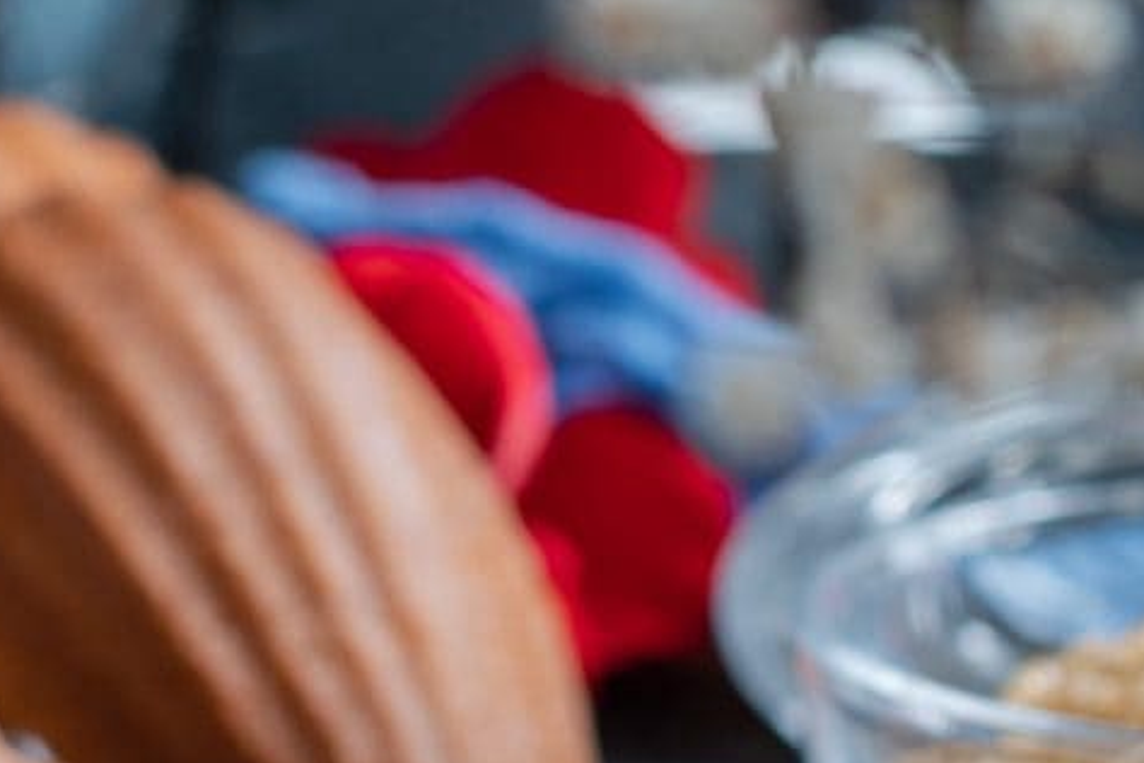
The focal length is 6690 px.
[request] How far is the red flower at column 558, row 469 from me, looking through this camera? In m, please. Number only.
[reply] 0.638
